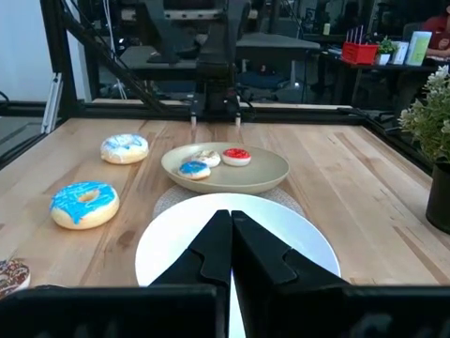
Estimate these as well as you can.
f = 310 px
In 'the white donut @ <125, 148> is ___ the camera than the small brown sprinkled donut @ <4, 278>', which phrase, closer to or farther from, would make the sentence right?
farther from
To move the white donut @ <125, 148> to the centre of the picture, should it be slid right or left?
right
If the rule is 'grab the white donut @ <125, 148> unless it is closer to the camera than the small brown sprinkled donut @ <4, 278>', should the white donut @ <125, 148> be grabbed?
yes
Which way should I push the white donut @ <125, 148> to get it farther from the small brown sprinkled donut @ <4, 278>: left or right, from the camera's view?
right
